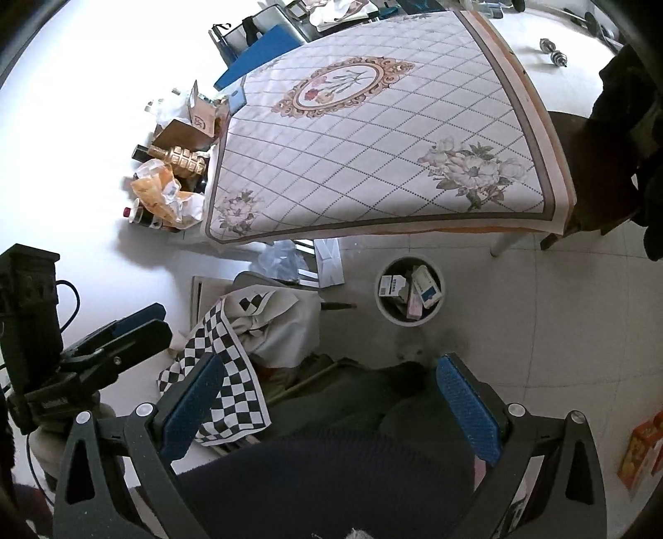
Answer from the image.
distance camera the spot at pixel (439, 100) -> Somewhere near 39.4 centimeters.
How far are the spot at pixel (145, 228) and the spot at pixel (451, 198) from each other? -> 98.2 centimeters
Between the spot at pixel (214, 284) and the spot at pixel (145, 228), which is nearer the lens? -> The spot at pixel (145, 228), it seems.
